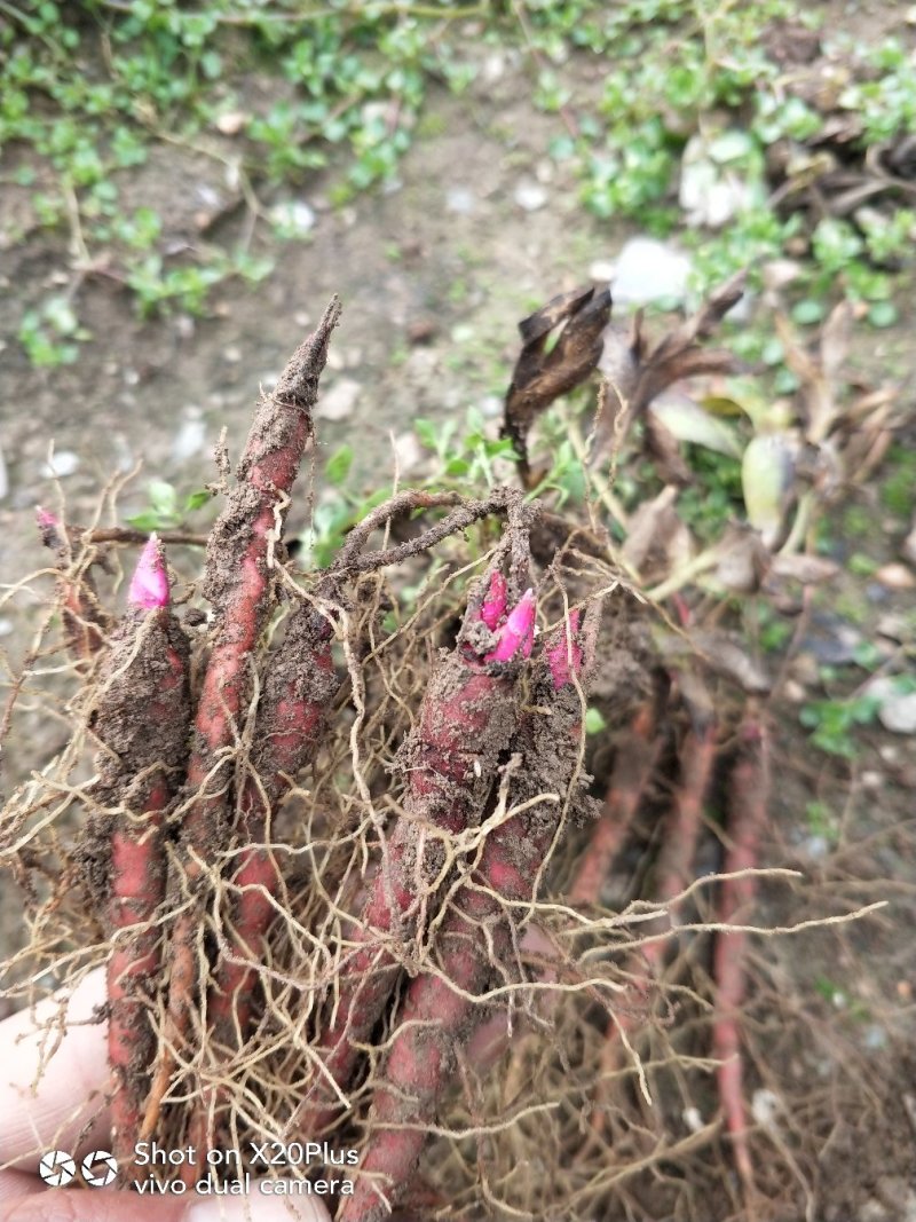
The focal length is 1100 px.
**Question:** The white stone at pixel 650,273: how wide? Give it in meters.
**Answer:** 0.021 m

**Question:** What's the overall length of the red root at pixel 238,635? Give it in meters.
**Answer:** 0.148 m

**Question:** Which is closest to the camera between the pink bud at pixel 565,653 and the green leaf at pixel 767,482?
**Answer:** the pink bud

**Question:** How long is the pink bud at pixel 565,653 physically? Give it in meters.
**Answer:** 0.014 m

